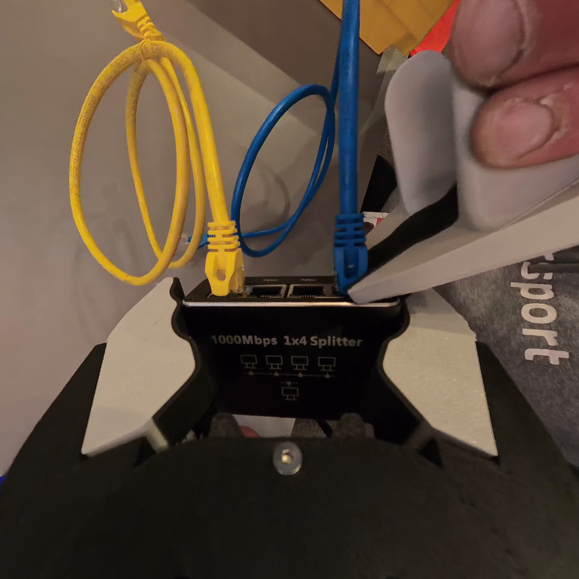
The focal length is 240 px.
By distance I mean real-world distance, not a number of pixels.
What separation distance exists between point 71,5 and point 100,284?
0.236m

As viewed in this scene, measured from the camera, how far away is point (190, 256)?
0.167 meters

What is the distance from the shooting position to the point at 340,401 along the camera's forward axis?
108 millimetres

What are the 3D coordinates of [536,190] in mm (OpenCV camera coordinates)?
(60, -24, 59)

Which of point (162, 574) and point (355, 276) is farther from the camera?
point (355, 276)

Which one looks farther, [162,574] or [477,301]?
[477,301]

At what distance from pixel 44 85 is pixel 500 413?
36.1cm

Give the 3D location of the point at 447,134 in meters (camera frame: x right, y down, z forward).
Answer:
(0.057, -0.056, 0.087)

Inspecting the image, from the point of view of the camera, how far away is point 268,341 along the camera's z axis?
0.320 ft

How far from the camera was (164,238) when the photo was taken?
0.862ft

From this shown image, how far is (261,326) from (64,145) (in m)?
0.269

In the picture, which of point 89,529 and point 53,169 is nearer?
point 89,529

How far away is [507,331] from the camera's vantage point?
9.14 inches

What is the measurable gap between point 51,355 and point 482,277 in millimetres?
450

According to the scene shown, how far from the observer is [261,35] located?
10.22 inches

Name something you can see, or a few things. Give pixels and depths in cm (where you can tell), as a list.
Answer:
- blue cord (349, 257)
- grey table (37, 156): 21.3 cm
- yellow cord (223, 269)
- black switch (288, 354): 9.9 cm

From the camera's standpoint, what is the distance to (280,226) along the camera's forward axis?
30.5cm

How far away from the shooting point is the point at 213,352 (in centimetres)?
10.4
